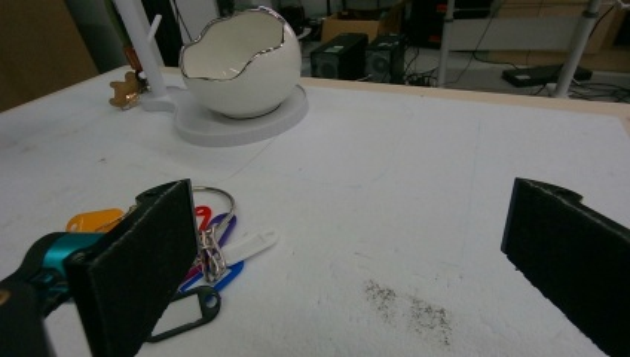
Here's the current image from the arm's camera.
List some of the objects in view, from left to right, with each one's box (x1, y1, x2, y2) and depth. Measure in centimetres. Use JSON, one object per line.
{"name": "cardboard box", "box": [0, 0, 98, 112], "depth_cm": 152.4}
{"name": "brown figurine", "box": [108, 71, 140, 110], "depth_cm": 46.3}
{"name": "white round stand", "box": [141, 85, 308, 147], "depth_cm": 37.0}
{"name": "white ceramic bowl", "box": [180, 7, 302, 119], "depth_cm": 40.9}
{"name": "key ring with tags", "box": [192, 186, 236, 283], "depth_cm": 21.0}
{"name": "black speaker", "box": [311, 33, 367, 80], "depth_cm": 162.1}
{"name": "cardboard box", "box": [321, 0, 409, 43], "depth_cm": 229.4}
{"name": "black speaker", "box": [366, 34, 404, 83], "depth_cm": 172.0}
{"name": "black electronic device", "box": [502, 65, 593, 88], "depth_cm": 188.0}

